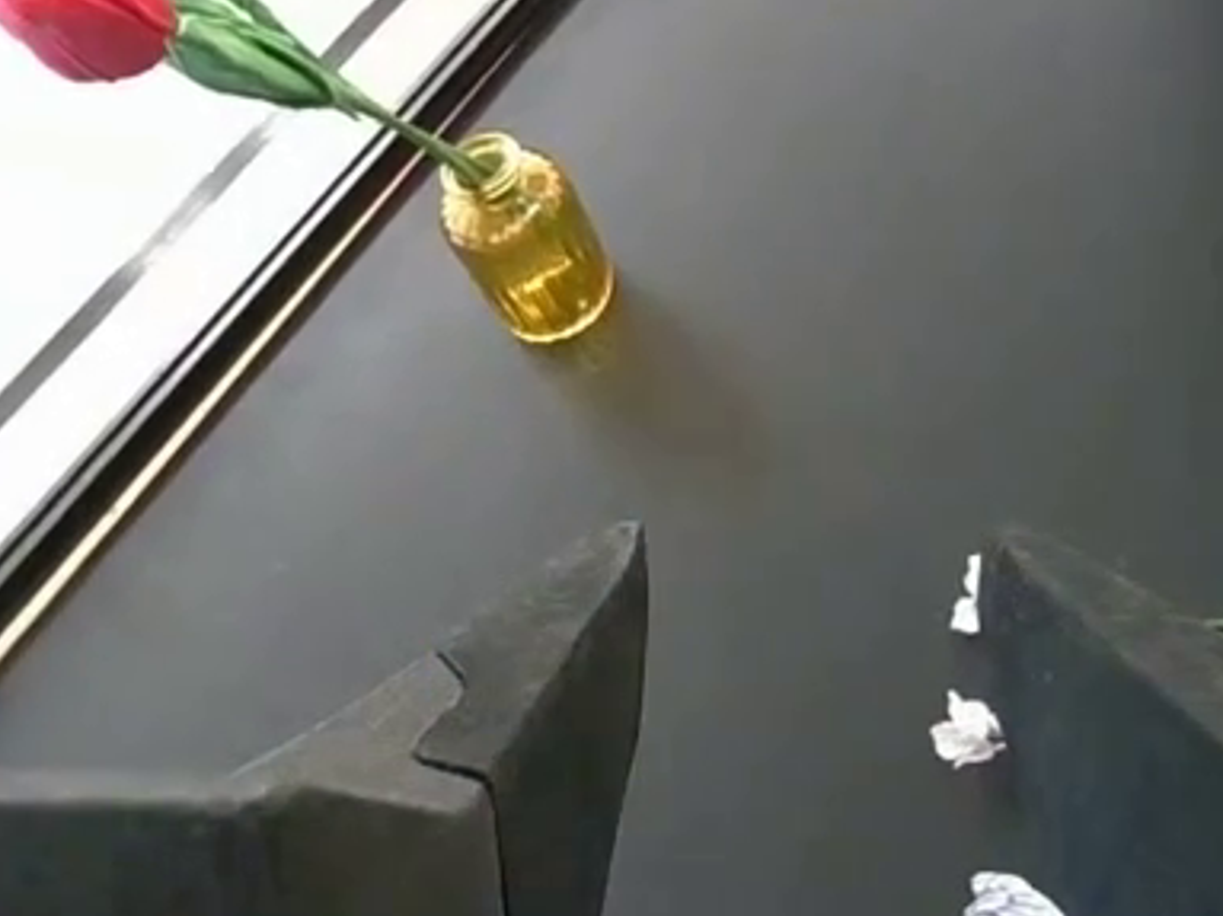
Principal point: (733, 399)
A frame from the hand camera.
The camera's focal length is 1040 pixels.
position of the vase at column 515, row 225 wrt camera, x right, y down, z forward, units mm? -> -93, -75, 445
